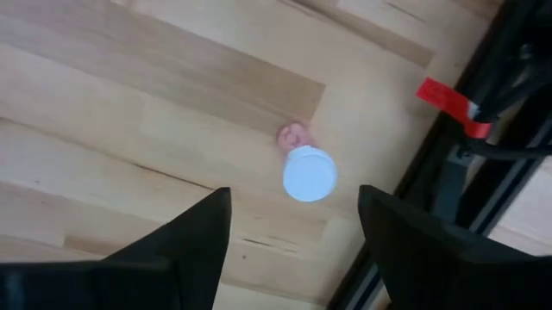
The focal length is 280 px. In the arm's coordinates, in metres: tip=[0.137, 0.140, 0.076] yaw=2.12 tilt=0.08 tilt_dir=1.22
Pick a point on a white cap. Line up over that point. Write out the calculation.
White cap: pixel (309, 169)
Going straight down, the gripper lands at: (292, 167)
Gap right in the image: about 0.008 m
Gap up in the image: about -0.001 m
Image right, in the arm's axes = (cos(yaw), sin(yaw)) = (cos(2.12), sin(2.12)) = (-0.522, 0.853)
Image up, in the arm's axes = (-sin(yaw), cos(yaw)) = (-0.853, -0.522)
Move = gap right * image right + gap up * image up = 0.008 * (-0.522, 0.853) + (-0.001) * (-0.853, -0.522) = (-0.003, 0.007) m
Goal = tip + move = (0.137, 0.140) + (-0.003, 0.007) = (0.134, 0.147) m
Length of the move = sqrt((-0.003)^2 + 0.007^2) = 0.008 m
Lined up before moving (within 0.02 m)? 0.008 < 0.02, so yes
